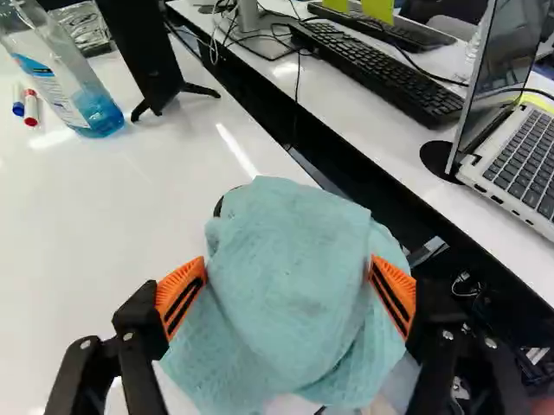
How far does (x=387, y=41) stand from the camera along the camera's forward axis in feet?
1.715

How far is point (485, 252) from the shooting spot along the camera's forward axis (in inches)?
8.88

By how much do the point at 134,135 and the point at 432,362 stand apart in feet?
1.412

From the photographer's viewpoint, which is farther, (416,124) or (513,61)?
(416,124)

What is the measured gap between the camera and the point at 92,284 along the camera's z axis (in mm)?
201

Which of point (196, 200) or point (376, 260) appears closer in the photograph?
point (376, 260)

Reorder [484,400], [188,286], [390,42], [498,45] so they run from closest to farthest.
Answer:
1. [484,400]
2. [188,286]
3. [498,45]
4. [390,42]

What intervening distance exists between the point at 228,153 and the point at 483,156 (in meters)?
0.356

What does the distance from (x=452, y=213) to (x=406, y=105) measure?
211mm

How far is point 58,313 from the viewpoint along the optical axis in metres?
0.186

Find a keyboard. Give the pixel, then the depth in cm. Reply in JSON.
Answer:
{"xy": [381, 68], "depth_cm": 38.7}

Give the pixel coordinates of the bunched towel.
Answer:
(290, 277)

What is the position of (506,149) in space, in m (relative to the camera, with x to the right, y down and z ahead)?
(0.320, -0.096, 0.289)

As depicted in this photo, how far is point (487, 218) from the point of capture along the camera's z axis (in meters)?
0.247

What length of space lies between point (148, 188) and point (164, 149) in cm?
7.6

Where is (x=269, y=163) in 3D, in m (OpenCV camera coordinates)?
(-0.022, -0.075, 0.297)

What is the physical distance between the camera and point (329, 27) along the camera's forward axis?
1.648 ft

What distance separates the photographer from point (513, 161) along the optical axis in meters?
0.275

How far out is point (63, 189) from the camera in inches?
10.41
